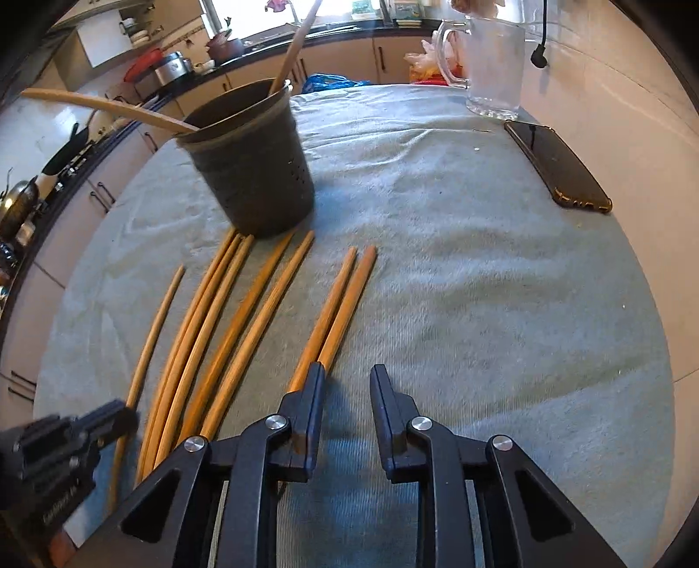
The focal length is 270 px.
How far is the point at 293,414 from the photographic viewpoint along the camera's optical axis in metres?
0.085

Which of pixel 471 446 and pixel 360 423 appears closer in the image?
pixel 471 446

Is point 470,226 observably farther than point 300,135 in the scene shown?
No

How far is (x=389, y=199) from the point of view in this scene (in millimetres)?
195

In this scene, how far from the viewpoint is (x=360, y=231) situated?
0.183 meters

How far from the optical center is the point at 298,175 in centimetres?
16.9

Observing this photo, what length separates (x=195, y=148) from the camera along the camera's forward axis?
12.0 cm

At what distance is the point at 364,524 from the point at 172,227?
29.8 cm

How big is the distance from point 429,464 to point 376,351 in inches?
3.28

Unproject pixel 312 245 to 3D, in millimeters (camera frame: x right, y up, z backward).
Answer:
(-22, 39, -184)

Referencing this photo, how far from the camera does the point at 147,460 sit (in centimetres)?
11.7

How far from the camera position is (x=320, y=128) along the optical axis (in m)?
0.279

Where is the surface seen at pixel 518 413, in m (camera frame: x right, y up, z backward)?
(0.090, -0.057, -0.109)

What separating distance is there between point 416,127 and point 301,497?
0.342 m

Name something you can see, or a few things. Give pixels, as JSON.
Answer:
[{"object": "dark phone", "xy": [557, 164]}, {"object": "clear glass jug", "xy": [494, 66]}]

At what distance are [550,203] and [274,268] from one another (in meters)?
0.237

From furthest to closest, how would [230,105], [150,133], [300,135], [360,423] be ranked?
[150,133]
[300,135]
[230,105]
[360,423]

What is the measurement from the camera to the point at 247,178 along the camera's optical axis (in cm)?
14.7
